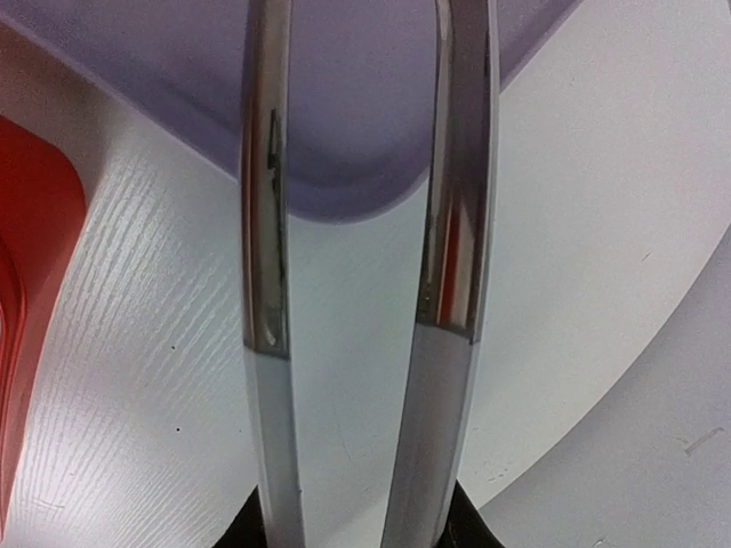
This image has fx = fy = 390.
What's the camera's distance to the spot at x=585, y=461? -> 12.8 inches, roughly.
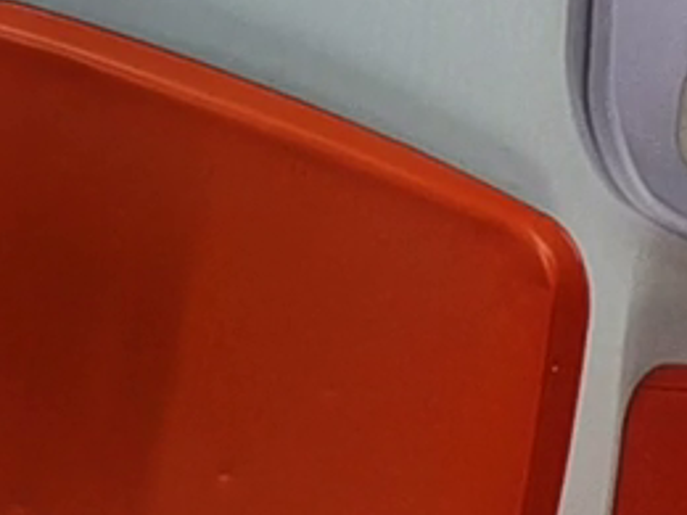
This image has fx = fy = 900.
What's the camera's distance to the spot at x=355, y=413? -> 7.9 inches, roughly.
